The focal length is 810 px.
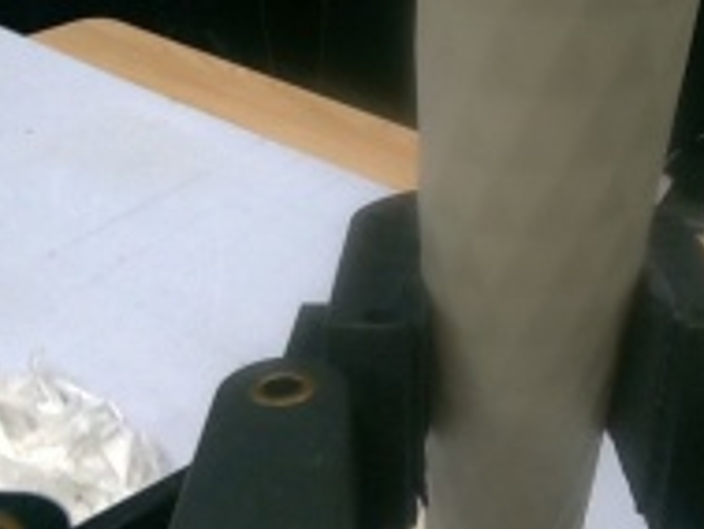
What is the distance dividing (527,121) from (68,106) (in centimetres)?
49.8

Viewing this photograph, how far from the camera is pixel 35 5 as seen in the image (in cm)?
148.6

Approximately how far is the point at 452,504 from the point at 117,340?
27.4 cm

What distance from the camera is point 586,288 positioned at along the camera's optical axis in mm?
77

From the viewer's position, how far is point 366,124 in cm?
54.6

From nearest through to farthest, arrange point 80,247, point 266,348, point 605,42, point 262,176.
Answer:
point 605,42, point 266,348, point 80,247, point 262,176

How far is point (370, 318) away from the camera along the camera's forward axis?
0.079 metres

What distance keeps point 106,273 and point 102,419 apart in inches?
3.91

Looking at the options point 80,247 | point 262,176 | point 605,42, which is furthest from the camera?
point 262,176

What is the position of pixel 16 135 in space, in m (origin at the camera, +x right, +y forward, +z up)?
(-0.191, 0.490, 0.075)

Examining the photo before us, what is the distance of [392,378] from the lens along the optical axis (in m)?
0.078

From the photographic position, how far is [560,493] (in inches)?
3.77

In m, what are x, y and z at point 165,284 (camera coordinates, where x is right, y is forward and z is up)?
(-0.083, 0.383, -0.009)

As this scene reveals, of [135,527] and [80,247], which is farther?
[80,247]

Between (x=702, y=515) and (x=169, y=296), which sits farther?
(x=169, y=296)

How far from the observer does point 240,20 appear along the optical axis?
5.309 ft

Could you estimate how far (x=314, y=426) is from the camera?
0.222 feet

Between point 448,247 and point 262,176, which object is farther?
point 262,176

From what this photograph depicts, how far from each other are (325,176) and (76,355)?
0.175 metres

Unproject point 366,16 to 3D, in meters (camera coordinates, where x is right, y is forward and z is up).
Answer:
(0.030, 1.461, 0.450)

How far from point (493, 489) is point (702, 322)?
3.4 centimetres

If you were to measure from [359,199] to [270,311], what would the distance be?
0.335 feet

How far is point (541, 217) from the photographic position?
0.072 m
